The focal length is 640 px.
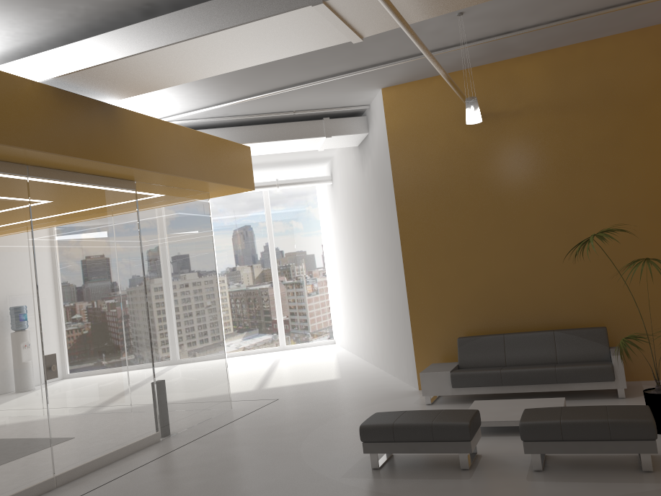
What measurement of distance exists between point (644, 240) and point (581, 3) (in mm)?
3097

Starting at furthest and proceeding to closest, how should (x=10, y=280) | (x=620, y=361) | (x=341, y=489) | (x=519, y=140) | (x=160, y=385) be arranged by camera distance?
(x=519, y=140) > (x=160, y=385) > (x=620, y=361) > (x=10, y=280) > (x=341, y=489)

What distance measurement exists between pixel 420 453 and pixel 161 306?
4.13 meters

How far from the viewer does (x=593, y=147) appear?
8.51 m

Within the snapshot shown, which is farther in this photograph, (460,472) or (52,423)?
(52,423)

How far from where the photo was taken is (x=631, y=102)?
8.34 m

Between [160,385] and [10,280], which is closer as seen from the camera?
[10,280]

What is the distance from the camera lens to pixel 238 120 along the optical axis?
34.0 ft

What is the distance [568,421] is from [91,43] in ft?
17.9

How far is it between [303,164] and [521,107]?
692 cm

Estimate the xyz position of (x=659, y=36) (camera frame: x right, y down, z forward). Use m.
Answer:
(4.20, -2.70, 8.23)

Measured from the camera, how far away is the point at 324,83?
899cm

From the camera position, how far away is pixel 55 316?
6.63m

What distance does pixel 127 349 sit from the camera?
759cm

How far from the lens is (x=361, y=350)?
13592 millimetres

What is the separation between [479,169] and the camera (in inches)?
356

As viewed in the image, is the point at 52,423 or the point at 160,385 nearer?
the point at 52,423

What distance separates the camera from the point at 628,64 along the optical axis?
8356 mm

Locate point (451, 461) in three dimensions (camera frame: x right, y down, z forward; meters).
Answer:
(1.09, 1.92, 5.82)

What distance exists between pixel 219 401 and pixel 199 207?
2.85 m

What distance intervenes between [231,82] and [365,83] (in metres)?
1.99

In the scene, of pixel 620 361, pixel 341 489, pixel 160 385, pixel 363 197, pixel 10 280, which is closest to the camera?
pixel 341 489

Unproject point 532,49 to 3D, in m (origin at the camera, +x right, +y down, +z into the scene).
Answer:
(2.71, -2.67, 8.61)
